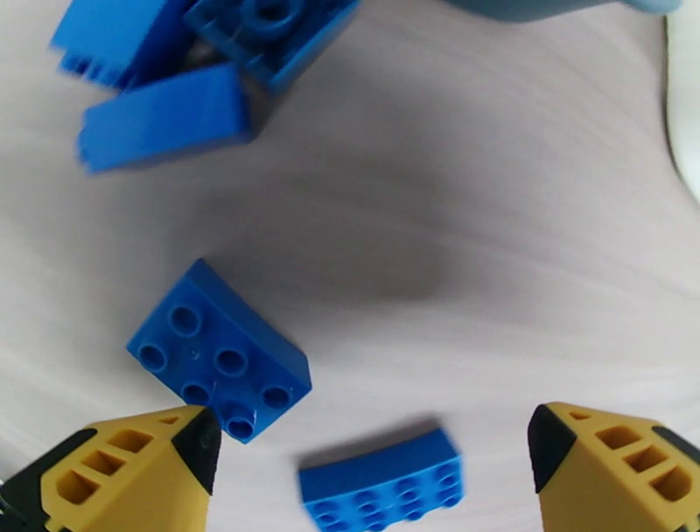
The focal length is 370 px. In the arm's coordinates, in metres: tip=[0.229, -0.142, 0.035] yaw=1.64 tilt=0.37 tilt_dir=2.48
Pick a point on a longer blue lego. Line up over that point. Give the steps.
Longer blue lego: pixel (375, 490)
Going straight down, the gripper lands at: (342, 383)
Error right in the image ~ 0.006 m
Error up in the image ~ -0.039 m
Image right, in the arm's axes = (cos(yaw), sin(yaw)) = (cos(1.64), sin(1.64)) = (-0.069, 0.998)
Image up, in the arm's axes = (-sin(yaw), cos(yaw)) = (-0.998, -0.069)
Move = error right * image right + error up * image up = 0.006 * (-0.069, 0.998) + (-0.039) * (-0.998, -0.069) = (0.039, 0.009) m
New position = tip + move = (0.229, -0.142) + (0.039, 0.009) = (0.268, -0.133) m
Distance to move = sqrt(0.039**2 + 0.009**2) = 0.040 m
Lined up already (within 0.02 m)? 0.040 >= 0.02, so no
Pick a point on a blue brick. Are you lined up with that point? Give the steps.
Blue brick: pixel (207, 346)
Going straight down, the gripper lands at: (342, 383)
Error right in the image ~ -0.039 m
Error up in the image ~ 0.026 m
Image right, in the arm's axes = (cos(yaw), sin(yaw)) = (cos(1.64), sin(1.64)) = (-0.069, 0.998)
Image up, in the arm's axes = (-sin(yaw), cos(yaw)) = (-0.998, -0.069)
Move = error right * image right + error up * image up = -0.039 * (-0.069, 0.998) + 0.026 * (-0.998, -0.069) = (-0.023, -0.041) m
New position = tip + move = (0.229, -0.142) + (-0.023, -0.041) = (0.206, -0.183) m
Distance to move = sqrt((-0.023)**2 + (-0.041)**2) = 0.047 m
Lined up (within 0.02 m)? 0.047 >= 0.02, so no
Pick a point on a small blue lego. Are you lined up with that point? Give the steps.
Small blue lego: pixel (125, 43)
Going straight down, the gripper lands at: (342, 383)
Error right in the image ~ -0.056 m
Error up in the image ~ 0.101 m
Image right, in the arm's axes = (cos(yaw), sin(yaw)) = (cos(1.64), sin(1.64)) = (-0.069, 0.998)
Image up, in the arm's axes = (-sin(yaw), cos(yaw)) = (-0.998, -0.069)
Move = error right * image right + error up * image up = -0.056 * (-0.069, 0.998) + 0.101 * (-0.998, -0.069) = (-0.097, -0.063) m
New position = tip + move = (0.229, -0.142) + (-0.097, -0.063) = (0.132, -0.205) m
Distance to move = sqrt((-0.097)**2 + (-0.063)**2) = 0.116 m
Lined up (within 0.02 m)? 0.116 >= 0.02, so no
